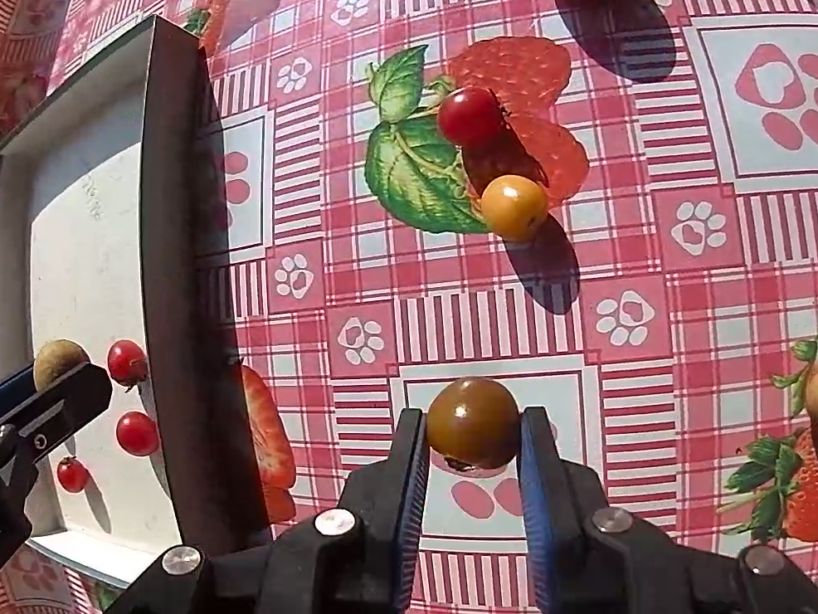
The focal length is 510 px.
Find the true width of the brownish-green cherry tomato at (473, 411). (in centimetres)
2 cm
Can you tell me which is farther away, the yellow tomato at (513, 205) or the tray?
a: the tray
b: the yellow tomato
a
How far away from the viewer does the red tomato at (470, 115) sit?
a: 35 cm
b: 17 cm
b
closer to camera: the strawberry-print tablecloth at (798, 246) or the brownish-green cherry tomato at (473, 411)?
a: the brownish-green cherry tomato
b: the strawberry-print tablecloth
a
